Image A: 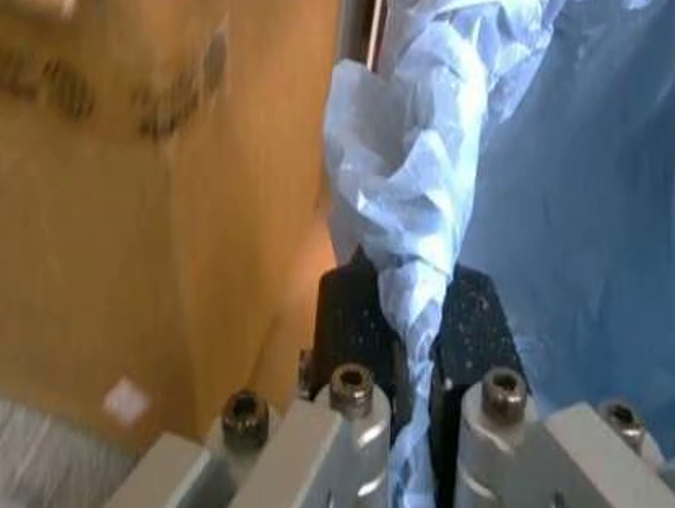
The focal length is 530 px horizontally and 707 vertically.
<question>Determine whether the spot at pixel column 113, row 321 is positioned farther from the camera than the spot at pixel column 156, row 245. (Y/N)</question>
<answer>Y.</answer>
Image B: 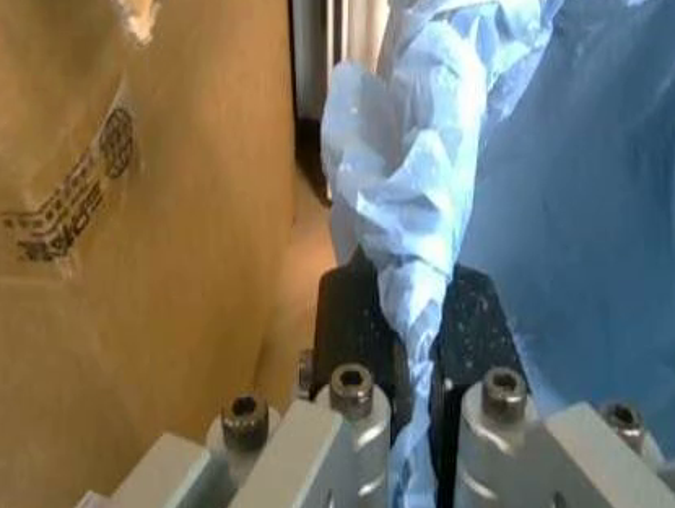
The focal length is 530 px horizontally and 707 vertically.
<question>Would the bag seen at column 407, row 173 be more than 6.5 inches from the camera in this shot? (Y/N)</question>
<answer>N.</answer>
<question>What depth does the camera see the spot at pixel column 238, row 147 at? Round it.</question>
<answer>16 inches.</answer>
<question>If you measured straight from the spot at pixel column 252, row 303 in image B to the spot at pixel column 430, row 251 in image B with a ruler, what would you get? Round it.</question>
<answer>16 inches.</answer>
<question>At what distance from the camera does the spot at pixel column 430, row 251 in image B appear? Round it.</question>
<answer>4 inches.</answer>
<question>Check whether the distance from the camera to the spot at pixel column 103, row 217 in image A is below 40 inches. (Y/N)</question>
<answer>Y.</answer>
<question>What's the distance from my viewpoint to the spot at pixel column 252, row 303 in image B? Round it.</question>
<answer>20 inches.</answer>
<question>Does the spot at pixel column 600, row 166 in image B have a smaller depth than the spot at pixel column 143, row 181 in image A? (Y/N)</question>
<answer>Y.</answer>
